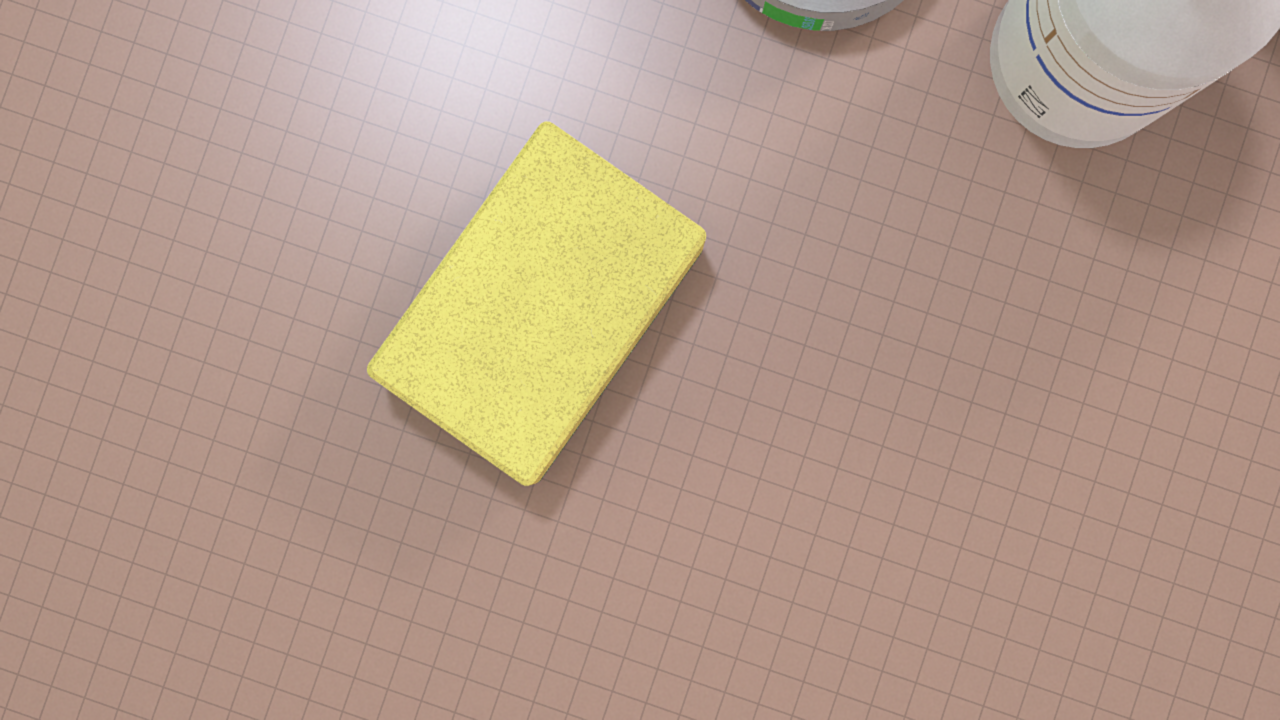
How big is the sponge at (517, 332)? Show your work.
Physical size ≈ 10.5 cm
Edges: (448, 431), (628, 176)
Size in the image = √((628 − 448)² + (431 − 176)²) = 312 px
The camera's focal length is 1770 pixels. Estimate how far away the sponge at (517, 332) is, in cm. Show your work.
Distance = focal length × physical size / size in the image = 1770 × 10.5 / 312 = 59.6 cm
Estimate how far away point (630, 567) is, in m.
0.63
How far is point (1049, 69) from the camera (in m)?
0.57
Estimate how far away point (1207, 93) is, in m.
0.64
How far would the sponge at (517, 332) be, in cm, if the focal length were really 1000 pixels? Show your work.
Distance = focal length × physical size / size in the image = 1000 × 10.5 / 312 = 33.7 cm
